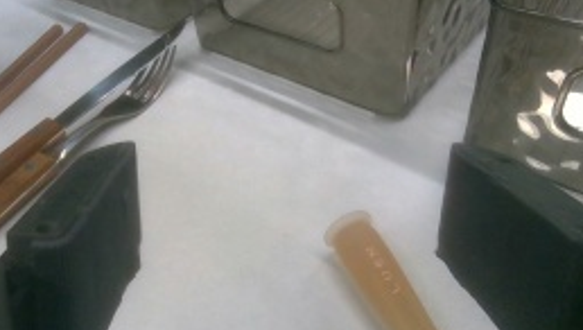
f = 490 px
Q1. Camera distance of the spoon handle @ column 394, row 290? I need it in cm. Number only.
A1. 18.1

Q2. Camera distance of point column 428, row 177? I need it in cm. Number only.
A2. 23.4

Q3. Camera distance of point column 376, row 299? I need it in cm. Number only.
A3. 18.3

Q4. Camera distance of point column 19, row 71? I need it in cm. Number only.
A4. 32.3

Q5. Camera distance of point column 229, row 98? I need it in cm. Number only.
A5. 28.5

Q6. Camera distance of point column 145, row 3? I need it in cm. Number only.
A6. 33.1

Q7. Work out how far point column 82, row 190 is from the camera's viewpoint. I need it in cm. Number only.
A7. 7.9

